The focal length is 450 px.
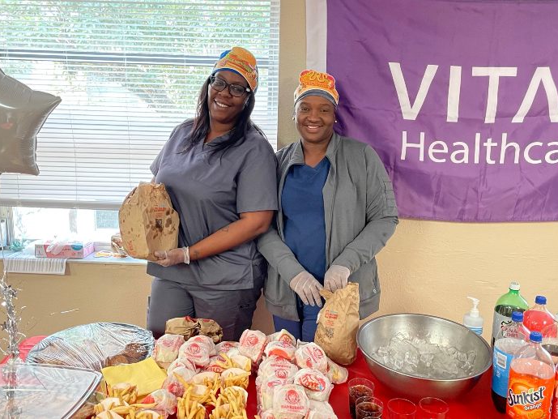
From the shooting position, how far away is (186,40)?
221cm

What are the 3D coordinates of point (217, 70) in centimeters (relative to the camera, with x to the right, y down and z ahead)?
(-24, -54, 179)

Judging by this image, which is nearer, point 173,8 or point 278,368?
point 278,368

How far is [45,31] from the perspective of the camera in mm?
2253

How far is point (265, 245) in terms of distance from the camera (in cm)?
184

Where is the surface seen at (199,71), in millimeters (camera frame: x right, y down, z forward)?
(-390, -677, 2247)

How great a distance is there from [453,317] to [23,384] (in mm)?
1970

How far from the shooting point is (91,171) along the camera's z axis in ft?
7.78

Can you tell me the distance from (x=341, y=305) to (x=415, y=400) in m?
0.32

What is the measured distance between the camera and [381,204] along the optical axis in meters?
1.83

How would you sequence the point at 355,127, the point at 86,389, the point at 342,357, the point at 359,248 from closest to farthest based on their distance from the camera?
the point at 86,389
the point at 342,357
the point at 359,248
the point at 355,127

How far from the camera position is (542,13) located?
2009 mm

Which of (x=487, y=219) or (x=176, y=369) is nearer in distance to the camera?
(x=176, y=369)

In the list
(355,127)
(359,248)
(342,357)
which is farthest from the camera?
(355,127)

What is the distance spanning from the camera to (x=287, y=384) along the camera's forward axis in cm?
108

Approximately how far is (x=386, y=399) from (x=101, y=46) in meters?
2.03

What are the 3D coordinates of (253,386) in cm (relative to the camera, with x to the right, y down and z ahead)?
(-7, 48, 125)

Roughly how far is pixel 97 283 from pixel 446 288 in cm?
182

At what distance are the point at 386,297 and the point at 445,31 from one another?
1306mm

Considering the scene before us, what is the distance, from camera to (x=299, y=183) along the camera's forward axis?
1821mm

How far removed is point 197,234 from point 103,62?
1.06 m

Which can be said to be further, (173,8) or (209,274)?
(173,8)

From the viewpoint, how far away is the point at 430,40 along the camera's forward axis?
205 centimetres
